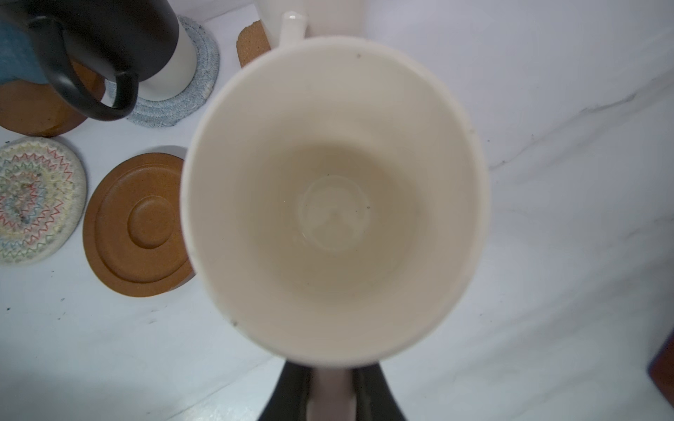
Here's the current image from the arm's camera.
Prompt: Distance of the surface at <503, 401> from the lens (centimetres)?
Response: 17.2 cm.

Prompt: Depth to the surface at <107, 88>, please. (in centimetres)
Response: 21.6 cm.

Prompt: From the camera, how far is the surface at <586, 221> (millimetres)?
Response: 189 mm.

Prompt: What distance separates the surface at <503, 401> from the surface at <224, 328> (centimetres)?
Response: 21.5 cm.

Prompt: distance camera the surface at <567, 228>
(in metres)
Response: 0.189 m.

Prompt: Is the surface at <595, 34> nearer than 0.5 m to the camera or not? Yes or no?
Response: Yes.

